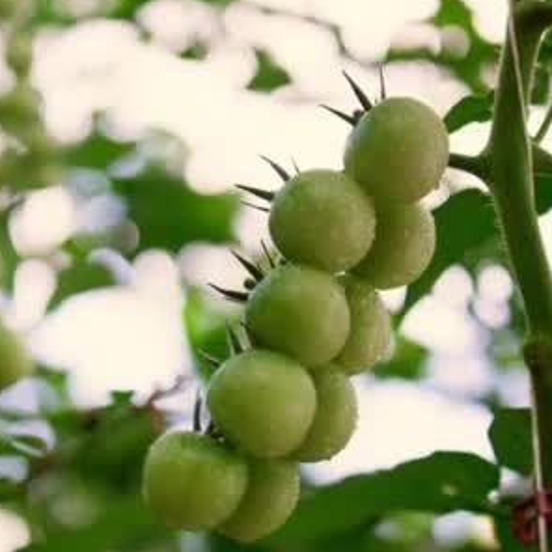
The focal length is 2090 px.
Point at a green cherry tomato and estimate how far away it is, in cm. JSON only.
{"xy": [262, 403], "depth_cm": 51.8}
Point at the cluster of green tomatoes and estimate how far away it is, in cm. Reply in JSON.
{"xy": [304, 325], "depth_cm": 52.5}
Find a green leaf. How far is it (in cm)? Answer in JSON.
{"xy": [392, 495], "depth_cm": 66.0}
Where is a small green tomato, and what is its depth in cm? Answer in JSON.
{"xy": [193, 480], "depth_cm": 53.0}
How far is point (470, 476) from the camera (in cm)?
62.8
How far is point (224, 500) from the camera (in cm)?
53.3
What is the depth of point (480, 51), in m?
0.906
